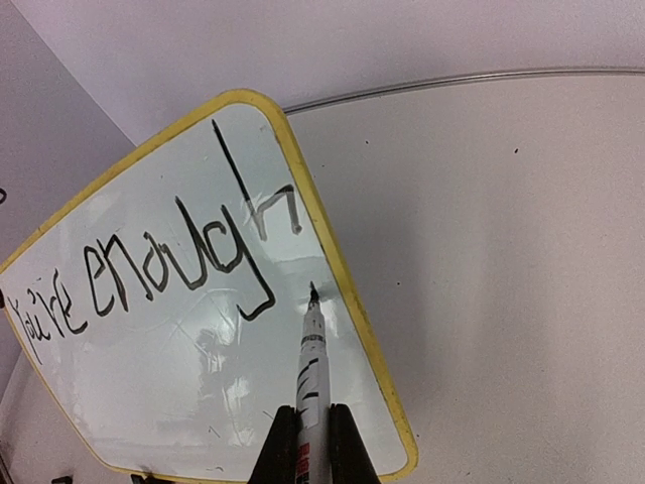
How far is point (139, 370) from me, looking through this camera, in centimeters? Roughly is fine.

It's about 18 cm away.

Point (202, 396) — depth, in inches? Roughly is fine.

Maybe 7 in.

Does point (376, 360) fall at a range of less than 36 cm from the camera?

Yes.

